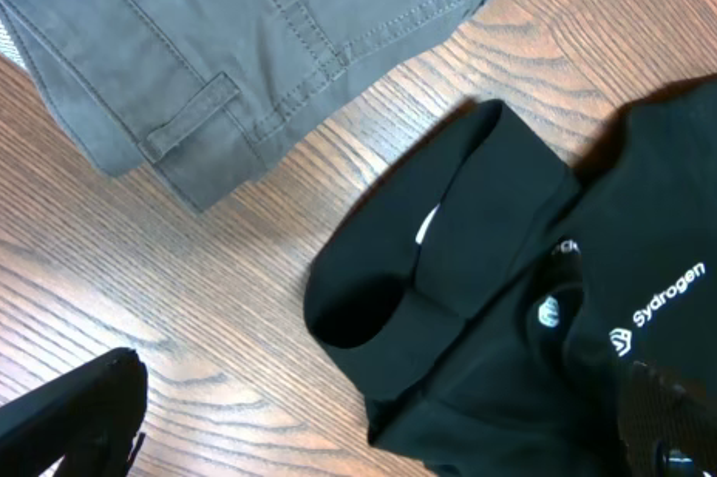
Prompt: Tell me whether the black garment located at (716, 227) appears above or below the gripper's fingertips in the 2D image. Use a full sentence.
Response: The black garment located at (716, 227) appears above the gripper's fingertips in the 2D image.

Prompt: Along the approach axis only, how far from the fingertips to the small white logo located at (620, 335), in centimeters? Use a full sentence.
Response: Looking down the gripper's axis, the fingertips are behind the small white logo located at (620, 335) by 19.2 cm.

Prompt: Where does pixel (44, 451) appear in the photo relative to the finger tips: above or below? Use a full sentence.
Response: Pixel (44, 451) appears below the finger tips in the photo.

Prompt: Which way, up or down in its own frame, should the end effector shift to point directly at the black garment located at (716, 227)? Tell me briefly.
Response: You'd move down.

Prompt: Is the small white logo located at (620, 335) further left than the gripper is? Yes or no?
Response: no

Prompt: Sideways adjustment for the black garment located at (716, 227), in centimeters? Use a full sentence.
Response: Measured left/right from the fingertips, the black garment located at (716, 227) sits 22.7 cm right.

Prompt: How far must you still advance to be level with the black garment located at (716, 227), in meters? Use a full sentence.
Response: Depth-wise, along the approach, the black garment located at (716, 227) lies in front of the fingers by 0.230 m.

